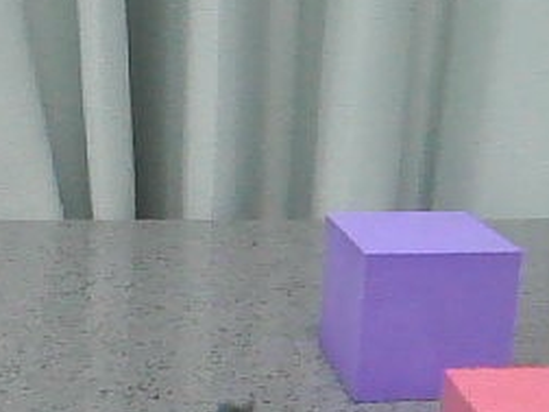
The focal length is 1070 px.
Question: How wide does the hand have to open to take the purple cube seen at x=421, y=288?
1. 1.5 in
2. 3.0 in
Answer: 2. 3.0 in

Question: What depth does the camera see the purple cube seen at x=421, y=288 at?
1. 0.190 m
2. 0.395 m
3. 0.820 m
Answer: 2. 0.395 m

